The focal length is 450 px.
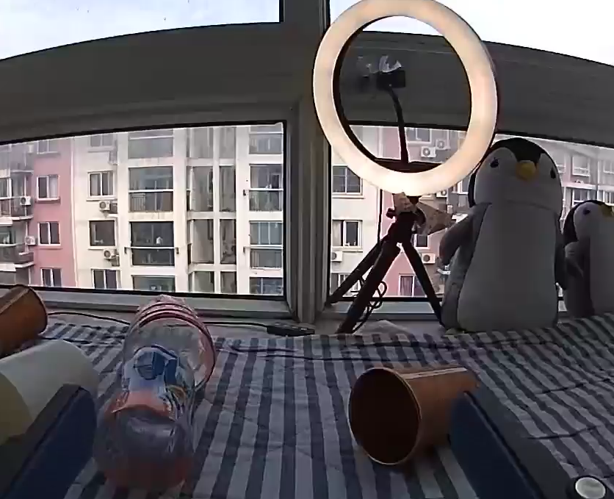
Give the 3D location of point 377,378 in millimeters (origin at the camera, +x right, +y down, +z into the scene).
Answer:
(54, 96, 331)

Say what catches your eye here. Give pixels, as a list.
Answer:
- brown cup [405, 414]

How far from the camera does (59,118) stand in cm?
68.3

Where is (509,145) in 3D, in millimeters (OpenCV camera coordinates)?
(311, -159, 634)

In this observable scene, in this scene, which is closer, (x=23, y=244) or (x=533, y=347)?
(x=533, y=347)

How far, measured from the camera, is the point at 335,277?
2.460ft

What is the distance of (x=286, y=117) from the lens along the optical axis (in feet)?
2.294

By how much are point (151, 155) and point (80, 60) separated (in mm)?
216

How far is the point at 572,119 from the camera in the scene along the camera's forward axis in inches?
26.54

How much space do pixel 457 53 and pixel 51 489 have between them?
52.7 cm

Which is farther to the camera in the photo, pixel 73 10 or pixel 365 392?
pixel 73 10

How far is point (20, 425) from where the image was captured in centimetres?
26.3

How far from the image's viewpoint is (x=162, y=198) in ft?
2.484

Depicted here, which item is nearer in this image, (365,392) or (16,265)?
(365,392)

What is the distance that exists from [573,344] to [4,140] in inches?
39.54

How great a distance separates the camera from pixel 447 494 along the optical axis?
0.266 m

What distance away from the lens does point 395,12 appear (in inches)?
19.29

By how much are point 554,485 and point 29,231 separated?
91.6 cm
